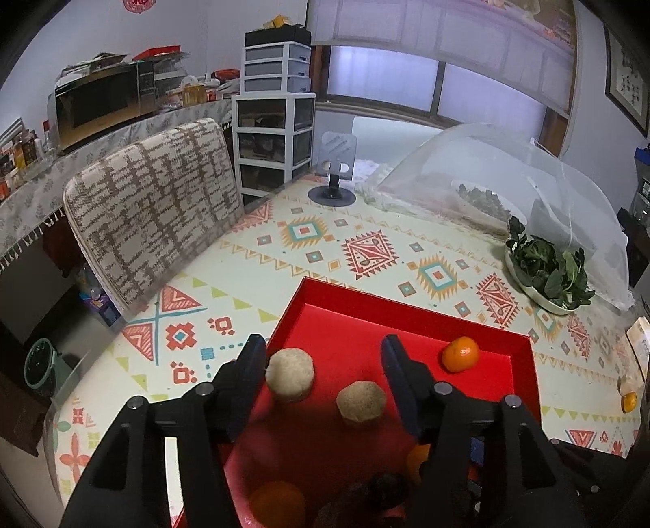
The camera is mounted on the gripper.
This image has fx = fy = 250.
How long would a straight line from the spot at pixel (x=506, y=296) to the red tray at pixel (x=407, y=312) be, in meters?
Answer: 0.181m
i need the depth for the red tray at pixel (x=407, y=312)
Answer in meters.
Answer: 0.202m
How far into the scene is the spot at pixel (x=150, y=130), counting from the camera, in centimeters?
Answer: 71.6cm
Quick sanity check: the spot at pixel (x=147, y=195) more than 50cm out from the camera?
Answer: No
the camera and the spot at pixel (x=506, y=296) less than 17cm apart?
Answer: No
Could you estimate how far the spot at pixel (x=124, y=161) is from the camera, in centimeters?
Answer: 28.7cm
